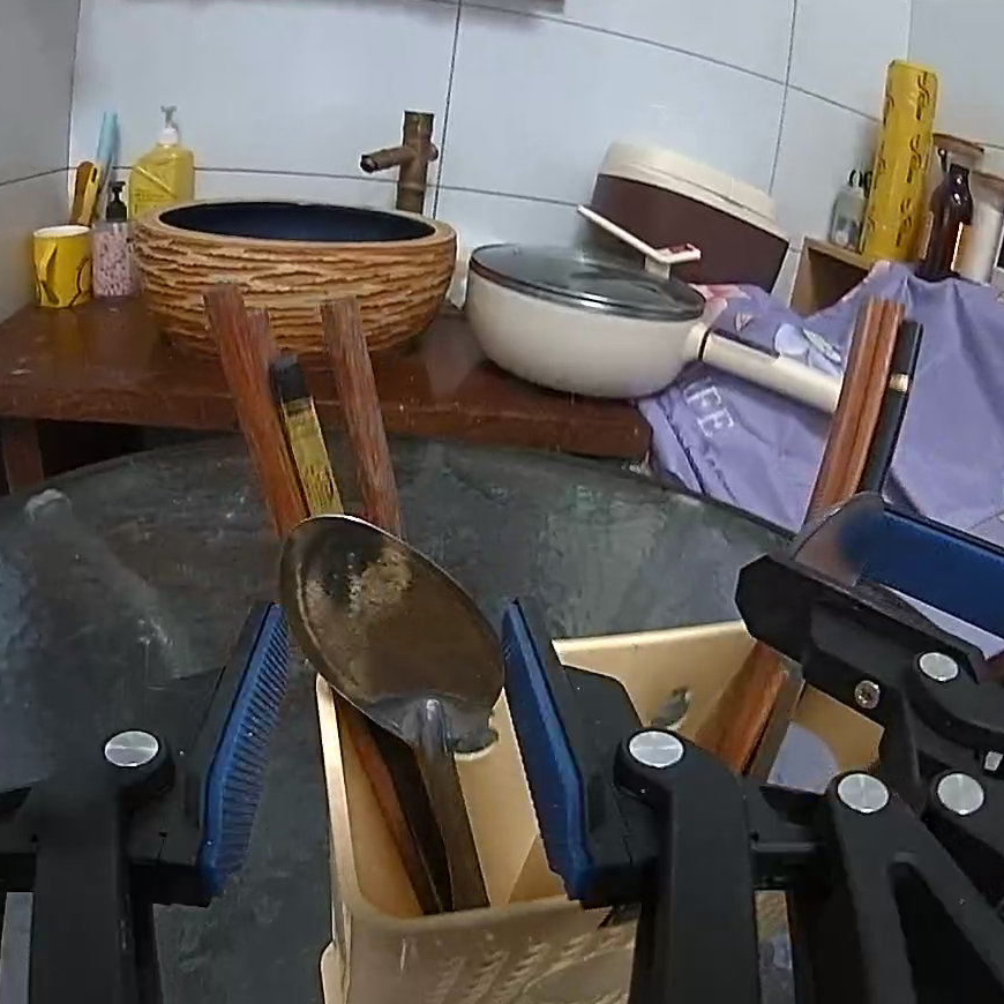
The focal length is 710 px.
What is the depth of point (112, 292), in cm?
94.5
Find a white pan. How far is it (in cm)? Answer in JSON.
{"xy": [572, 328], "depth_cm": 70.6}
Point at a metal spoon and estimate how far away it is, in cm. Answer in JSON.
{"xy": [388, 616], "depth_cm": 13.4}
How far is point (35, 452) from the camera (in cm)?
71.2
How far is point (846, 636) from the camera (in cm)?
9.9
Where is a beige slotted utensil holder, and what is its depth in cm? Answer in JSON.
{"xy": [469, 986], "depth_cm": 11.4}
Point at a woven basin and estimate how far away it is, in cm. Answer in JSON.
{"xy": [296, 270], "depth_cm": 66.9}
